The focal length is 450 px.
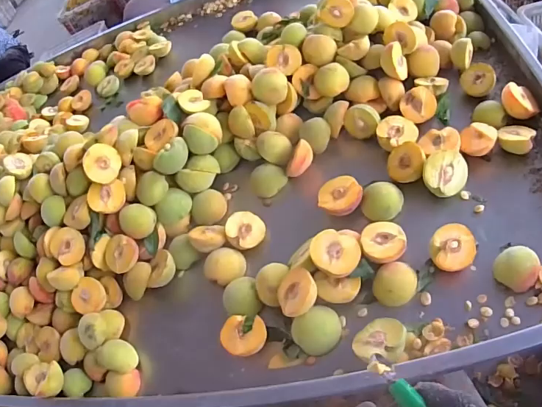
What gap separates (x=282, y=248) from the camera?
69.7 cm

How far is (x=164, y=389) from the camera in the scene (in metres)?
0.599

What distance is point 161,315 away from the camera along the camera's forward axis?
0.695m

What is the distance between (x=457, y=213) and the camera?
59.3 centimetres

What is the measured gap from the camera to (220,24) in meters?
1.184

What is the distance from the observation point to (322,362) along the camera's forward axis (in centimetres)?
54.7

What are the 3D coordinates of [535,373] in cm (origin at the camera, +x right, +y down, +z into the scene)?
(51.8, 35.0, 74.8)

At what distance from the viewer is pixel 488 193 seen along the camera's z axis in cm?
60.1

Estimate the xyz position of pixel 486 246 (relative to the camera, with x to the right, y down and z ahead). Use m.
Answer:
(0.286, 0.060, 0.556)

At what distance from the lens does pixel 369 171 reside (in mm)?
724

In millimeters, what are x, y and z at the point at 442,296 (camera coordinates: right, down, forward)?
(216, 120, 539)

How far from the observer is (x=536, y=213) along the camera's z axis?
55.3 cm
